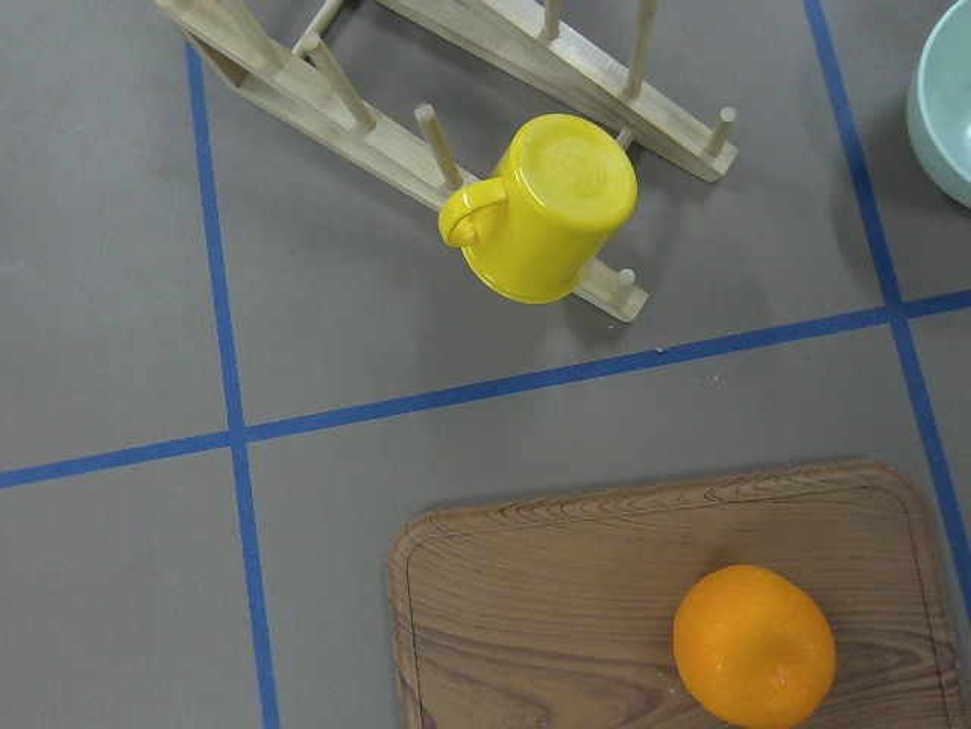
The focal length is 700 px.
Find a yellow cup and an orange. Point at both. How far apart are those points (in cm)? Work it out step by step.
Yellow cup: pixel (546, 205), depth ≈ 31.8 cm
Orange: pixel (754, 646), depth ≈ 32.7 cm
Gap across the image ≈ 22.5 cm
Depth gap = 32.7 - 31.8 = 0.9 cm
Distance = √(gap across the image² + depth gap²) = √(22.5² + 0.9²) = 22.5 cm
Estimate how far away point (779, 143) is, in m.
0.428
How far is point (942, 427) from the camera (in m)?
0.397
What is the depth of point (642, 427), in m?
0.415
